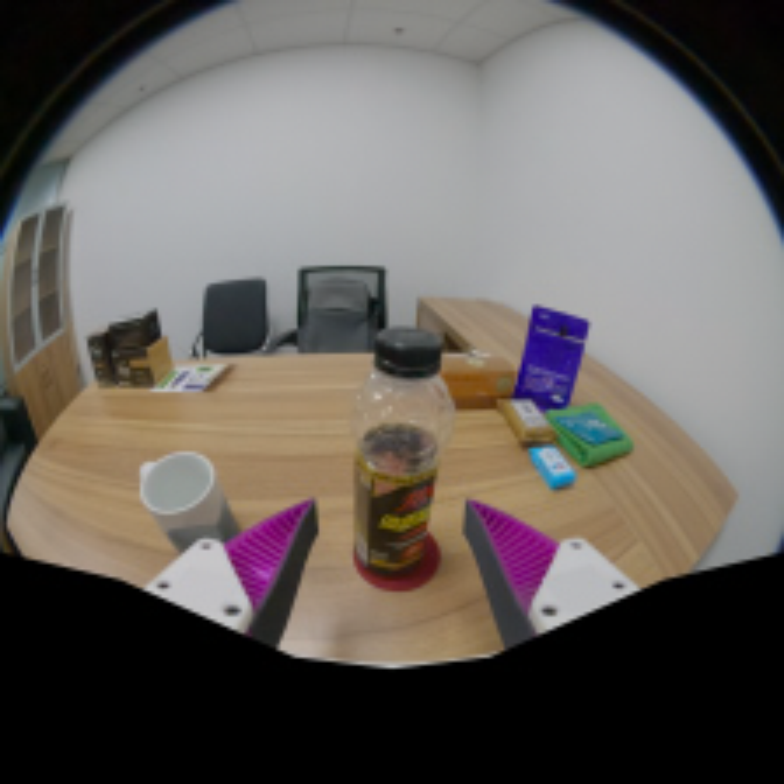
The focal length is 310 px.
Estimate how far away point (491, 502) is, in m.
0.36
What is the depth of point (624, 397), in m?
0.66
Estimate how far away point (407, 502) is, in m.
0.21
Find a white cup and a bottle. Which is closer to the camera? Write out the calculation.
White cup: at (183, 495), depth: about 27.0 cm
Bottle: at (404, 411), depth: about 17.0 cm
Compare the depths: 17.0 < 27.0
Closer to the camera: bottle
